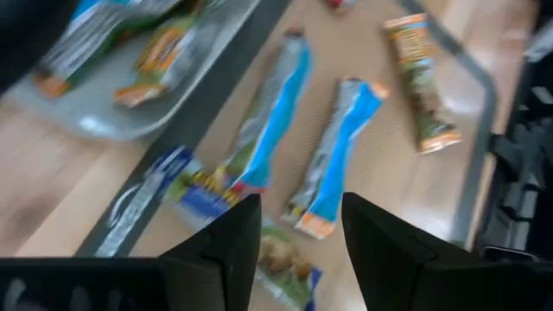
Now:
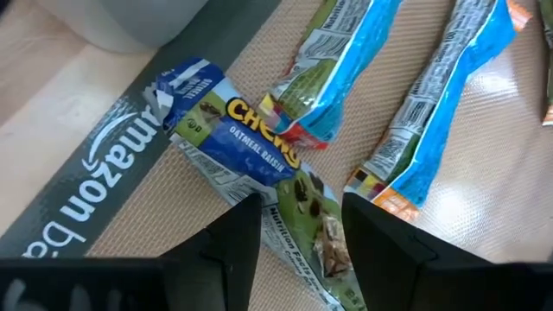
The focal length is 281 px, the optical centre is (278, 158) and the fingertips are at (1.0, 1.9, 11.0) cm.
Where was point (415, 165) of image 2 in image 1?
[321, 196]
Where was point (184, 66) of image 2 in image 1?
[169, 153]
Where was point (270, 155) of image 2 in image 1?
[220, 203]
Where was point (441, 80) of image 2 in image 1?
[334, 138]
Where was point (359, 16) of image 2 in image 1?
[272, 110]
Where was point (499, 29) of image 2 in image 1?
[366, 102]
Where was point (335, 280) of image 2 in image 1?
[277, 277]
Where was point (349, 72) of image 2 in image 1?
[269, 144]
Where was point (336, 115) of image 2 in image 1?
[265, 171]
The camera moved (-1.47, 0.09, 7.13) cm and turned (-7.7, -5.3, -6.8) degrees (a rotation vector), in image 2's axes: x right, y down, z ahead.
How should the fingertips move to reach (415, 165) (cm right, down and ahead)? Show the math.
In image 1: (321, 196)
Lens distortion: small
Corrected for the turn = (321, 196) rotated by (7.7, 5.3, 6.8) degrees = (345, 165)
Shift in x = 345 - 415 = -70 px
Pixels from centre = 345 - 278 = 67 px
Depth = (focal length × move right - pixels from centre × move ahead) / shift = (281 × (-1.47) - 67 × 7.13) / (-70) = (-413.07 - 477.71) / (-70) = -890.78 / (-70) = 12.7 cm
Right of the camera = (x - centre x) × depth / focal length = (415 - 278) × 12.7 / 281 = 6.2 cm
Down from the camera = (y - centre y) × depth / focal length = (165 - 158) × 12.7 / 281 = 0.3 cm
Offset = (right, down, depth) - fingertips = (6.2, 0.3, 12.7) - (1.0, 1.9, 11.0) = (5.2, -1.6, 1.7) cm
Between the fingers? no
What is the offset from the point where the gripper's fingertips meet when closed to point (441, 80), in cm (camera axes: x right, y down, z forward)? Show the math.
In image 1: (334, 138)
Lens distortion: small
Corrected for the turn = (334, 138) rotated by (7.7, 5.3, 6.8) degrees = (367, 107)
Shift in x = 367 - 441 = -74 px
Pixels from centre = 367 - 278 = 89 px
Depth = (focal length × move right - pixels from centre × move ahead) / shift = (281 × (-1.47) - 89 × 7.13) / (-74) = (-413.07 - 634.57) / (-74) = -1047.64 / (-74) = 14.2 cm
Right of the camera ≈ 8.4 cm
Down from the camera ≈ -4.0 cm
Offset = (right, down, depth) - fingertips = (8.4, -4.0, 14.2) - (1.0, 1.9, 11.0) = (7.4, -5.9, 3.2) cm
Between the fingers? no
